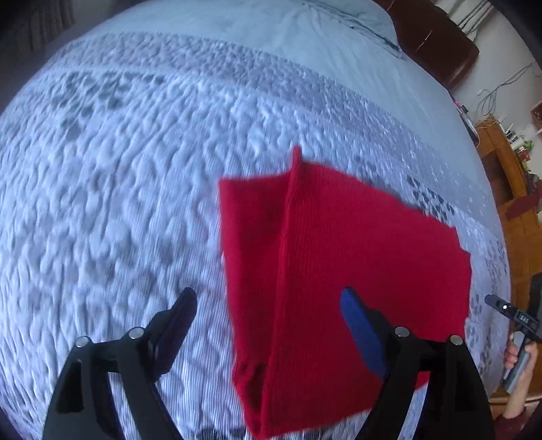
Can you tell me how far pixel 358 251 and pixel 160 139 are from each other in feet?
0.762

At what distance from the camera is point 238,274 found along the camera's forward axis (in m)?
0.153

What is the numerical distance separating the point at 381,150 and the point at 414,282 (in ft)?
0.731

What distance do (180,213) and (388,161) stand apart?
0.331 meters

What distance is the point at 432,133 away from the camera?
0.463m

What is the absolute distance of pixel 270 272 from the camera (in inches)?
6.40

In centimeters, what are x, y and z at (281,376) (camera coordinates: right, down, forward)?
(0.9, 12.5, 13.6)

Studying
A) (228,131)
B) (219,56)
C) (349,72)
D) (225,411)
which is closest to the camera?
(225,411)

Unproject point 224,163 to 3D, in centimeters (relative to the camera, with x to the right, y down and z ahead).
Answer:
(-4.5, -5.6, 19.9)

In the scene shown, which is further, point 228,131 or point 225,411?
point 228,131

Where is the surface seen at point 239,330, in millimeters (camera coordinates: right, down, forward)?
(-23, 82, 141)

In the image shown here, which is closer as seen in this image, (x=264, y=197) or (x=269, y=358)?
(x=269, y=358)

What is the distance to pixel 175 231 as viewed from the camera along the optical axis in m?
0.161

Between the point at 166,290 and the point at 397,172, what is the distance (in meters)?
0.375

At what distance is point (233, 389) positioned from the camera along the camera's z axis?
12.9 cm

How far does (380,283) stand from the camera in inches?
8.04

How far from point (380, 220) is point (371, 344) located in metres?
0.207

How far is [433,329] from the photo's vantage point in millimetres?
214

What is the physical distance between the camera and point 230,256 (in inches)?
6.25

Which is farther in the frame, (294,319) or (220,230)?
(220,230)

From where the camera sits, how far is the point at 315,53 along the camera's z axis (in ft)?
1.260

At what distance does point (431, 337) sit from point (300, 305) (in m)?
0.239

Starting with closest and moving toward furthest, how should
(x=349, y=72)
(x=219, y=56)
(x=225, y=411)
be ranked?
1. (x=225, y=411)
2. (x=219, y=56)
3. (x=349, y=72)
